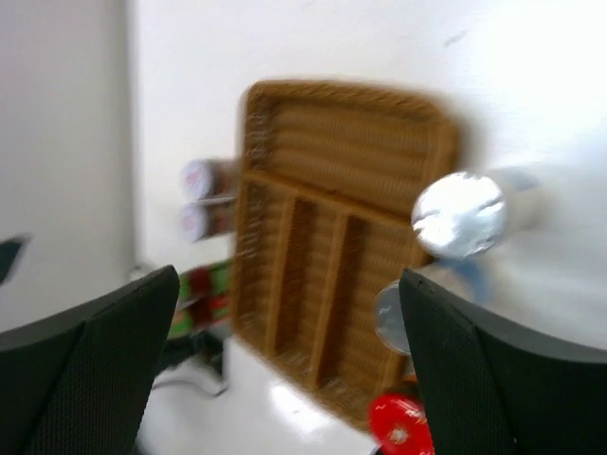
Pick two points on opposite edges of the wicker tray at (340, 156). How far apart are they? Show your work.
True span ≈ 39.4 cm
Edges: (327, 405), (355, 85)
Apparent span = √((355 - 327)² + (405 - 85)²) = 321 px
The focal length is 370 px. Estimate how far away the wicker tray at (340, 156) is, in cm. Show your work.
Distance from the camera = focal length · true span / apparent span = 370 · 39.4 / 321 = 45.4 cm
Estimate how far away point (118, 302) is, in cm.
10.3
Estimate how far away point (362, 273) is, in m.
0.48
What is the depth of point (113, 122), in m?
0.87
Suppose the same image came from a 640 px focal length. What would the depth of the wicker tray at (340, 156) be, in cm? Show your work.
Distance from the camera = focal length · true span / apparent span = 640 · 39.4 / 321 = 78.6 cm
